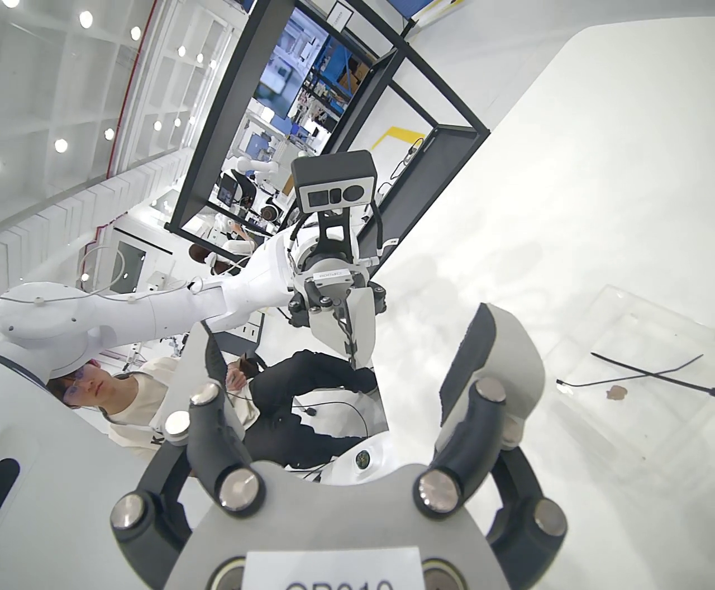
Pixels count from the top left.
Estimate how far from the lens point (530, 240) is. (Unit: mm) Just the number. 306
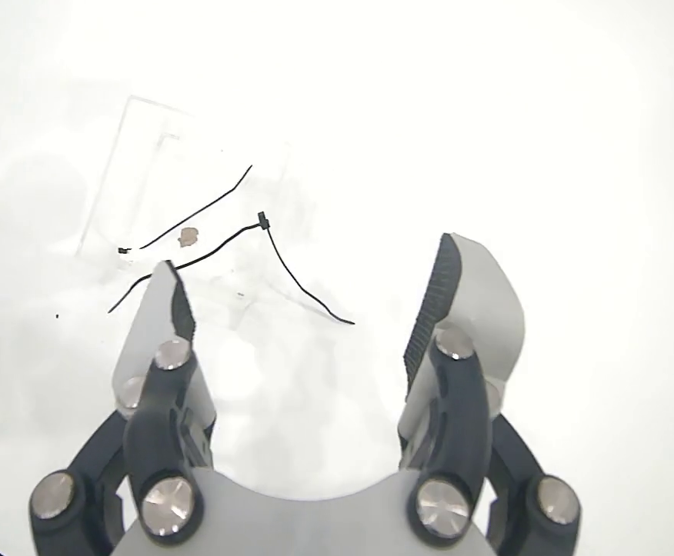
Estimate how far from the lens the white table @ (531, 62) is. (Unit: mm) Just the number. 253
